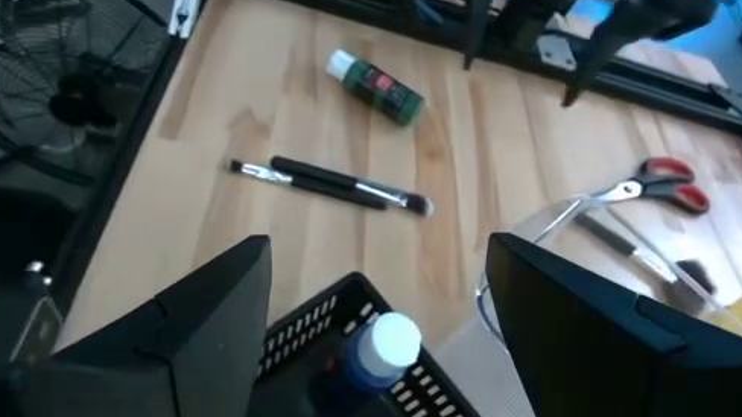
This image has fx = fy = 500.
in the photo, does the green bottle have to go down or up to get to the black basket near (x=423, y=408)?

down

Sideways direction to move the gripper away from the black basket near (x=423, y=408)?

left

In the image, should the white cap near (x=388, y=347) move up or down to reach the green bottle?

up

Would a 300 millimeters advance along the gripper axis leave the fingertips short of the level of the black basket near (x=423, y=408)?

no

